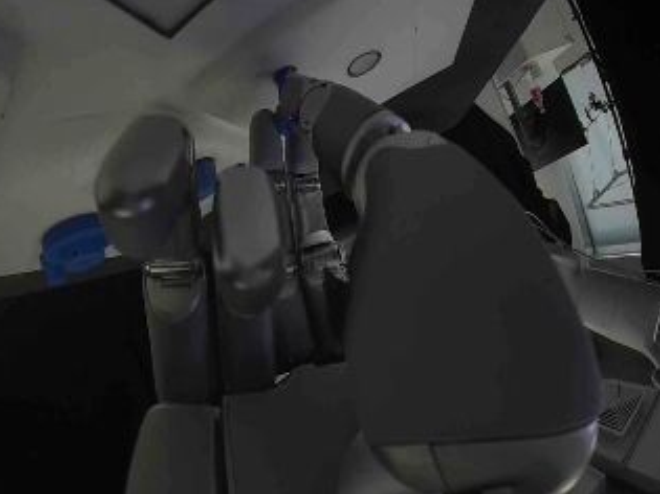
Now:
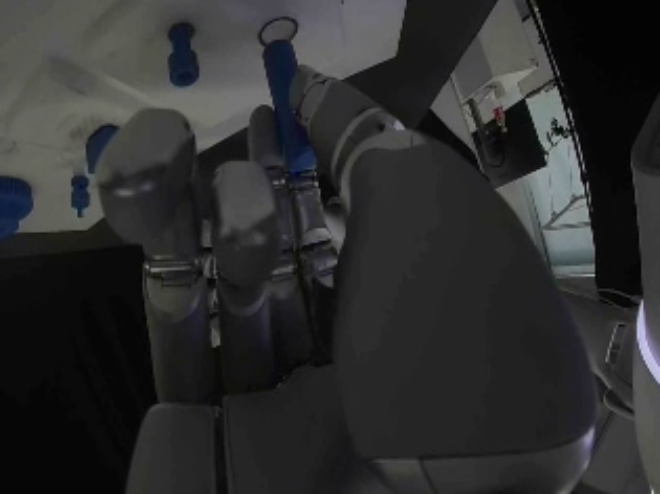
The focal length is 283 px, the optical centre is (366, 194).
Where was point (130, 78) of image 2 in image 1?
[228, 116]
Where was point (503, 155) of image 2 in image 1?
[543, 137]
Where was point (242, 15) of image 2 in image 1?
[335, 54]
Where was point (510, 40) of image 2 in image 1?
[545, 24]
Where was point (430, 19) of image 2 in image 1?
[485, 31]
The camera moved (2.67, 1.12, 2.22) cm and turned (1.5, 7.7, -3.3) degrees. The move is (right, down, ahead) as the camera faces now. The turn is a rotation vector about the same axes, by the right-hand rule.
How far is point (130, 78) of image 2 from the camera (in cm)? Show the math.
Match in image 1: (228, 116)
Lens distortion: too large to triangulate
Depth: about 10.7 cm
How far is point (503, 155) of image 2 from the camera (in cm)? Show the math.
Match in image 1: (543, 137)
Lens distortion: too large to triangulate
Depth: about 167.4 cm
